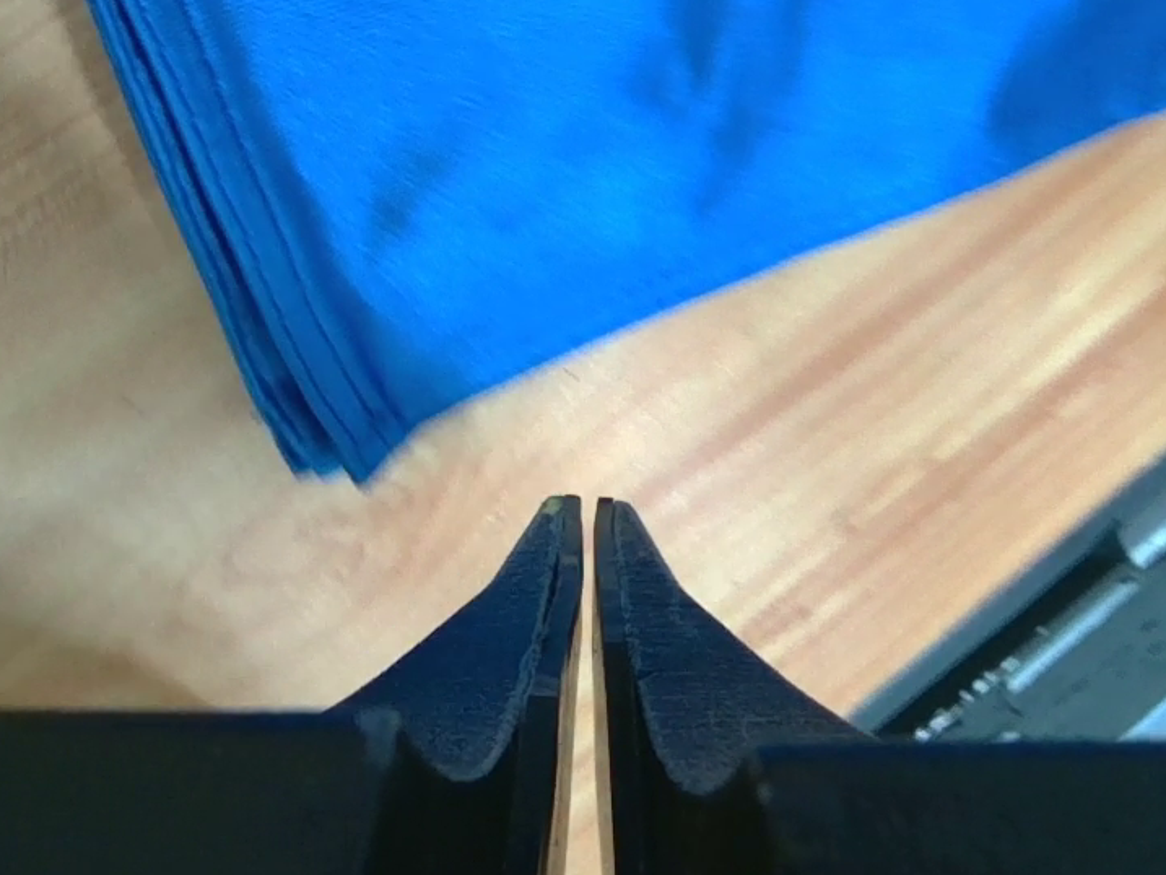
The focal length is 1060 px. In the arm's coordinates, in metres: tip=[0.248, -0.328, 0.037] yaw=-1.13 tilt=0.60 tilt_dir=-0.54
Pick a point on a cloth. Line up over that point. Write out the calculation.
Cloth: pixel (558, 49)
Where the gripper would land: (498, 424)
Offset right in the picture: about 0.010 m
Offset up in the picture: about 0.059 m
Picture right, in the arm's axes = (cos(yaw), sin(yaw)) = (cos(-1.13), sin(-1.13)) = (0.427, -0.904)
Picture up, in the arm's axes = (-sin(yaw), cos(yaw)) = (0.904, 0.427)
Move = offset right * picture right + offset up * picture up = 0.010 * (0.427, -0.904) + 0.059 * (0.904, 0.427) = (0.058, 0.016) m
Goal = tip + move = (0.248, -0.328) + (0.058, 0.016) = (0.306, -0.312) m
Length of the move = sqrt(0.058^2 + 0.016^2) = 0.060 m
Lined up before the move (within 0.02 m)? 0.060 >= 0.02, so no
